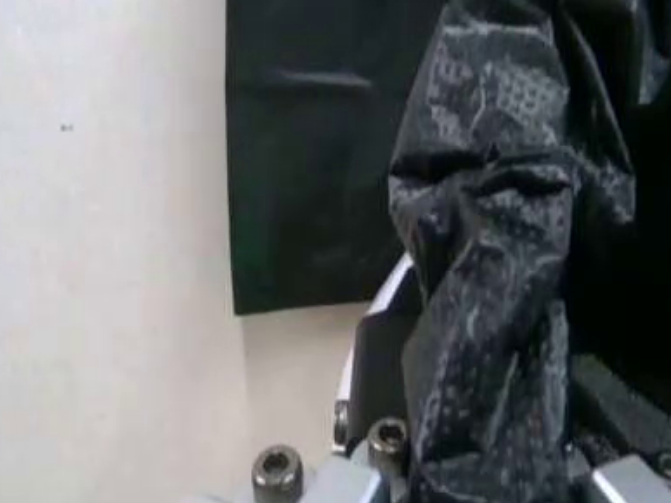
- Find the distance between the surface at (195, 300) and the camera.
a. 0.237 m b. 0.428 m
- b
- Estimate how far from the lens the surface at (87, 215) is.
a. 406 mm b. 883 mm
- a
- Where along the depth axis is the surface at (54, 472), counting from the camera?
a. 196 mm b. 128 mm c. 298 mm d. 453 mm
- d
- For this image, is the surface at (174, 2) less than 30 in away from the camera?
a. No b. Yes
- b
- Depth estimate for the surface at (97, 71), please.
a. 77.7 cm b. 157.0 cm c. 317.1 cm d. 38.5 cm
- d
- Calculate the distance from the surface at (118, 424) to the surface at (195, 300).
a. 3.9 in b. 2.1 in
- a
